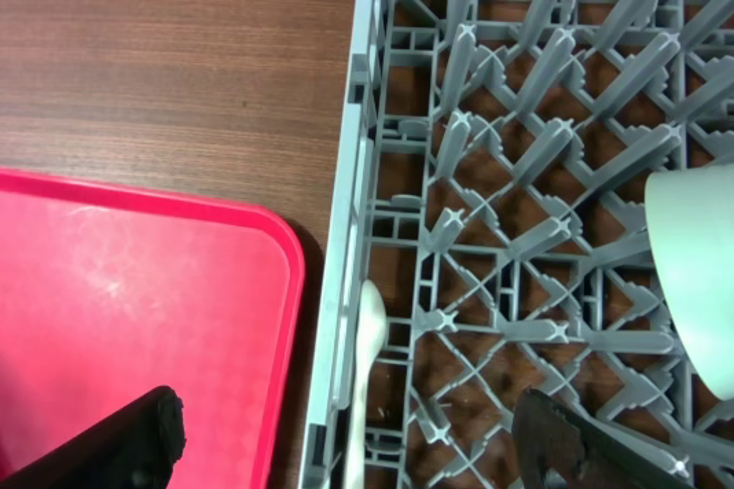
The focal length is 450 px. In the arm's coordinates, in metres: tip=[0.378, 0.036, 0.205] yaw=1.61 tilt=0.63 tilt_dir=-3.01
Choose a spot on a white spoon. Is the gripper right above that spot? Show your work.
White spoon: at (369, 337)
Going straight down, the gripper lands at: (365, 364)
Offset right in the image ≈ 0.003 m
Offset up in the image ≈ 0.015 m
Image right, in the arm's axes = (cos(yaw), sin(yaw)) = (cos(1.61), sin(1.61)) = (-0.039, 0.999)
Image up, in the arm's axes = (-sin(yaw), cos(yaw)) = (-0.999, -0.039)
Move = offset right × image right + offset up × image up = 0.003 × (-0.039, 0.999) + 0.015 × (-0.999, -0.039) = (-0.015, 0.002) m
New position = tip + move = (0.378, 0.036) + (-0.015, 0.002) = (0.363, 0.038) m
Length of the move = √((-0.015)² + 0.002²) = 0.015 m
Lined up (within 0.02 m)? 0.015 < 0.02, so yes
